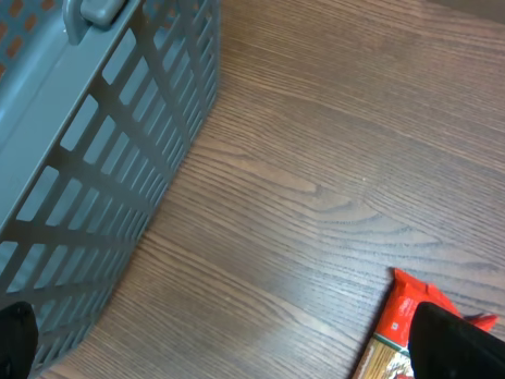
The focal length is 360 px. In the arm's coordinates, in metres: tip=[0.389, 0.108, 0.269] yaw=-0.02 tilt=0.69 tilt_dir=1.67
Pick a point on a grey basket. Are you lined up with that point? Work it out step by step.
Grey basket: pixel (40, 98)
Where the gripper would land, going straight down: (242, 291)
Gap right in the picture ~ -0.059 m
Gap up in the picture ~ 0.070 m
Picture right, in the arm's axes = (cos(yaw), sin(yaw)) = (cos(-0.02), sin(-0.02)) = (1.000, -0.020)
Picture up, in the arm's axes = (-sin(yaw), cos(yaw)) = (0.020, 1.000)
Move = gap right * picture right + gap up * picture up = -0.059 * (1.000, -0.020) + 0.070 * (0.020, 1.000) = (-0.058, 0.071) m
Target = tip + move = (0.389, 0.108) + (-0.058, 0.071) = (0.331, 0.179) m
Distance to move = sqrt((-0.058)**2 + 0.071**2) = 0.092 m
Lined up (within 0.02 m)? 0.092 >= 0.02, so no
